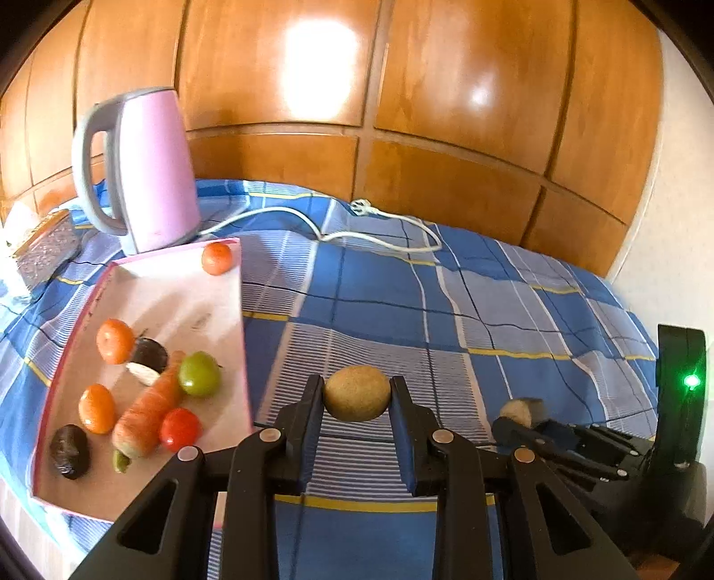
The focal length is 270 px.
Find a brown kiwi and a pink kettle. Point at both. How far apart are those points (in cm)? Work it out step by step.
Brown kiwi: at (356, 394), depth ≈ 10.5 cm
Pink kettle: at (143, 169), depth ≈ 23.1 cm
Offset across the image ≈ 33.7 cm
Depth offset = 23.1 - 10.5 = 12.6 cm
Straight-line distance = √(offset across the image² + depth offset²) = √(33.7² + 12.6²) = 36.0 cm
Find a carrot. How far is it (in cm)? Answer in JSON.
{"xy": [147, 406], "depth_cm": 13.3}
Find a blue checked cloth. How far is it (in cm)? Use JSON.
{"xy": [446, 285], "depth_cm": 34.1}
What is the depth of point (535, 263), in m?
0.451
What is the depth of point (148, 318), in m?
0.222
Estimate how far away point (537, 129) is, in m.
0.356
